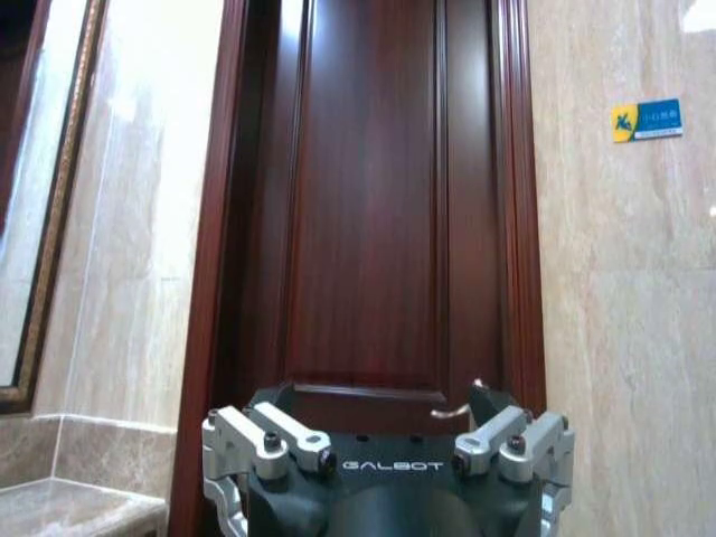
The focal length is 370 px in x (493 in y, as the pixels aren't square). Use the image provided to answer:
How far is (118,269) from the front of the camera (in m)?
1.04

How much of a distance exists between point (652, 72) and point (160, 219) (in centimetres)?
125.3

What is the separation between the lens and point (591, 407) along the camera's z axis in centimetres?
70.0

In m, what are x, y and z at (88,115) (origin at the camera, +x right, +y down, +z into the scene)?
(-0.868, -0.368, 1.128)

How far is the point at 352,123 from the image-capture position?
1052 mm

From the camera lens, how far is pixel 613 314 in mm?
718

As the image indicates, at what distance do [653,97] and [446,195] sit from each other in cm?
45.6

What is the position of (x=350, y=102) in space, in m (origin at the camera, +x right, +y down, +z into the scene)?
(-0.044, -0.374, 1.066)

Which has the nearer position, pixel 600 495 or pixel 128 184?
pixel 600 495

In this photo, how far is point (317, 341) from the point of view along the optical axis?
96.8 cm

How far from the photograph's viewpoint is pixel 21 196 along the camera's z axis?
119.5cm

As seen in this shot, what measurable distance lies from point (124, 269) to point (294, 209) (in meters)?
0.51

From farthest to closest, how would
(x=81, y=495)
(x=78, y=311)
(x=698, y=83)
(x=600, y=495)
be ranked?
(x=78, y=311) > (x=81, y=495) > (x=698, y=83) > (x=600, y=495)

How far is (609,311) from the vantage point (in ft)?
2.37

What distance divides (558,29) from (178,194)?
41.14 inches

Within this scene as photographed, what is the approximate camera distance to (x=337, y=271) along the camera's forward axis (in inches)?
38.89

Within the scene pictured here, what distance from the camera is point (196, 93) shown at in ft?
3.58

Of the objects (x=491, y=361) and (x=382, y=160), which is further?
(x=382, y=160)

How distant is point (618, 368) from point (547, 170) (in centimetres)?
33.6

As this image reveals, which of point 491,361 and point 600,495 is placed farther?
point 491,361

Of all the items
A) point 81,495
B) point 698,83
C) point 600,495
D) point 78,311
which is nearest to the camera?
point 600,495

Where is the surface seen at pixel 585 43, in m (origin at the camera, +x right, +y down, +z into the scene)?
(0.505, -0.395, 0.834)

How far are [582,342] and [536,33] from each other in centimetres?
55.7
